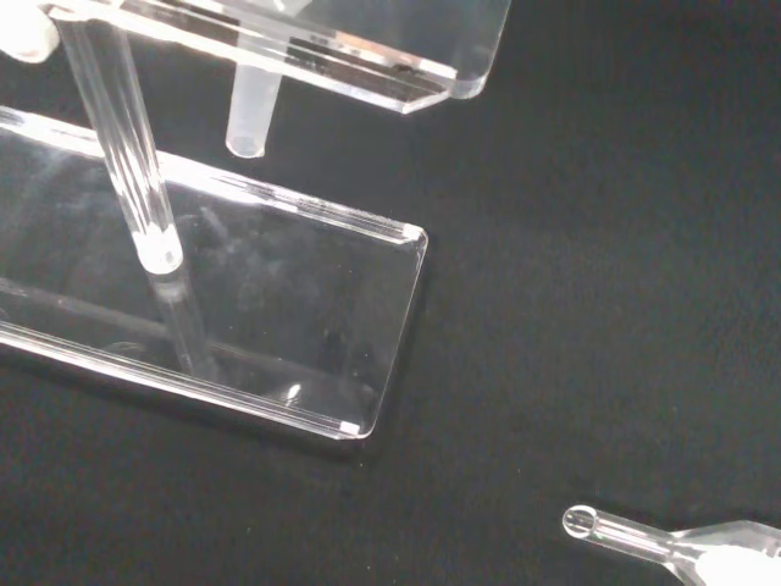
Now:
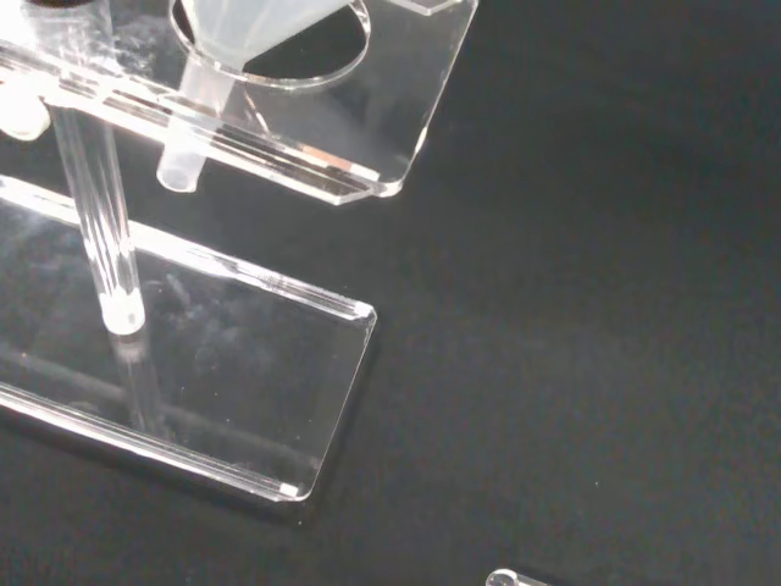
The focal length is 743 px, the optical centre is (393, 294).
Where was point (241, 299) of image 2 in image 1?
[281, 229]
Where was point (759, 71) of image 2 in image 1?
out of view
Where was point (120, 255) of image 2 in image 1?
[150, 189]
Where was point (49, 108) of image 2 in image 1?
[56, 23]
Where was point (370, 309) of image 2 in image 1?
[420, 231]
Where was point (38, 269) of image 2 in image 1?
[65, 208]
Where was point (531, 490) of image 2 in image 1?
[605, 415]
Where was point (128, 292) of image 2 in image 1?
[163, 229]
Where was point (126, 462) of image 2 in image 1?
[177, 407]
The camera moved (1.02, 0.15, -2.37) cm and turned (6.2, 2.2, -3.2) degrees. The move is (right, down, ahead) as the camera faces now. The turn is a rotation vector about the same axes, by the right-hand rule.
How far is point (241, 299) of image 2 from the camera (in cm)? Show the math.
Match in image 1: (281, 229)
Lens distortion: small
Corrected for the turn = (281, 229) rotated by (-6.2, -2.2, 3.2) degrees = (254, 302)
Shift in x = 254 − 241 = 13 px
Pixels from centre = 254 − 393 = -139 px
Depth = (focal length × move right − pixels from centre × move ahead) ÷ shift = (743 × 1.02 − (-139) × (-2.37)) ÷ 13 = (757.86 − 329.43) ÷ 13 = 428.43 ÷ 13 = 33.0 cm
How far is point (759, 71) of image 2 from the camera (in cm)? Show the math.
Match in image 1: out of view, so can't triangulate
Depth by eye ≈ 50.1 cm
